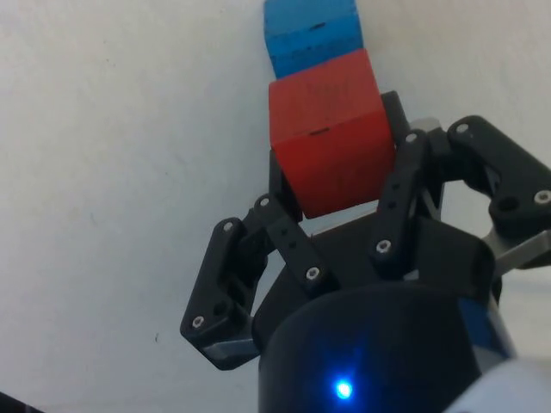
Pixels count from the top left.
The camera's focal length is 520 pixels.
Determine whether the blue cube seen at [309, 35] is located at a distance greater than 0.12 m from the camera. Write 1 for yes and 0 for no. 1
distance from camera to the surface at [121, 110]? The camera sees the surface at [121, 110] at a depth of 0.358 m.
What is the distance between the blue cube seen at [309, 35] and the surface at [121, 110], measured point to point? Going straight from the blue cube seen at [309, 35] to the surface at [121, 110] covers 0.151 m.
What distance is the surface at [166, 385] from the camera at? The camera is separated from the surface at [166, 385] by 0.612 m.
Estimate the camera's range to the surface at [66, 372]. Relative to the camera, the surface at [66, 372] sits at a depth of 0.591 m.
